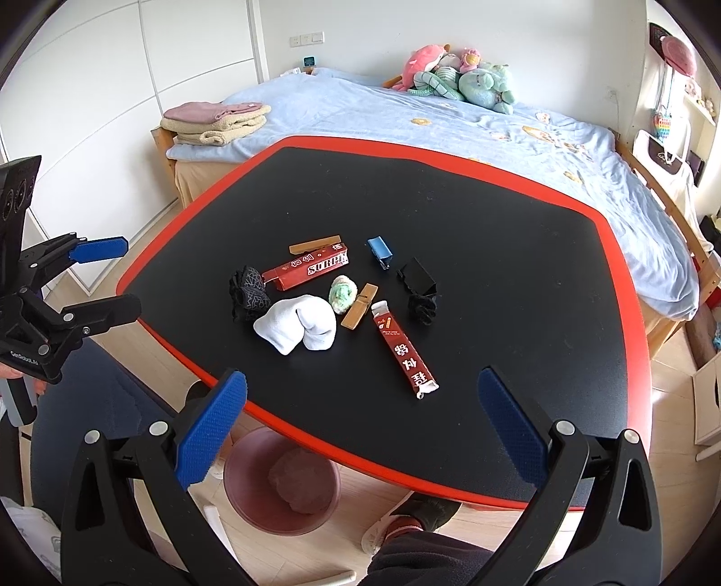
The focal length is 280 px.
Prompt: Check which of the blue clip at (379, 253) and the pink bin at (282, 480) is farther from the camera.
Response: The pink bin

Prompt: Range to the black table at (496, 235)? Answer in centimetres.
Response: 32.4 centimetres

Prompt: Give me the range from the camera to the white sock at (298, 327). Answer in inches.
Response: 8.5 inches

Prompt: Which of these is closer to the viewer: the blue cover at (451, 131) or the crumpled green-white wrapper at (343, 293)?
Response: The crumpled green-white wrapper

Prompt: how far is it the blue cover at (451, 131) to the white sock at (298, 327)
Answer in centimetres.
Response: 80.8 centimetres

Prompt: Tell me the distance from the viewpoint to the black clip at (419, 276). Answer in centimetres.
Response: 26.8 centimetres

